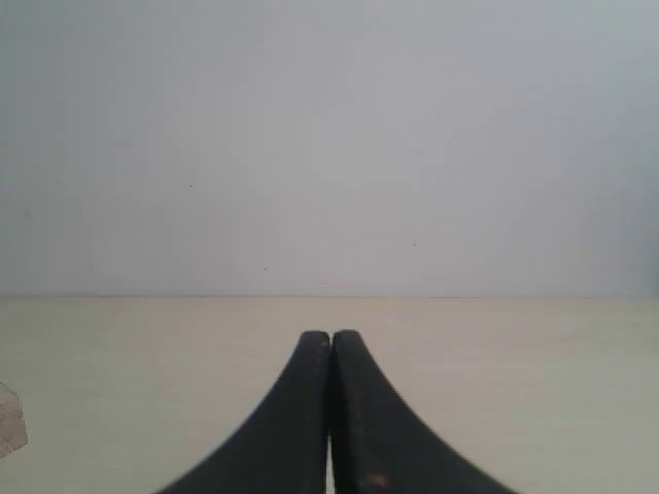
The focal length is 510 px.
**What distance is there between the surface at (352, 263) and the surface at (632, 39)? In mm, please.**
About 430 mm.

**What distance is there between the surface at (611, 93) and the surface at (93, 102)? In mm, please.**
About 634 mm.

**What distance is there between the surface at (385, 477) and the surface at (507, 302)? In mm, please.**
About 679 mm.

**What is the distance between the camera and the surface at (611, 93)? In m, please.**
About 0.613 m.

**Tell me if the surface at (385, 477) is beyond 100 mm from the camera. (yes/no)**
No.

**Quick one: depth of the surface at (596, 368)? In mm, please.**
About 539 mm.

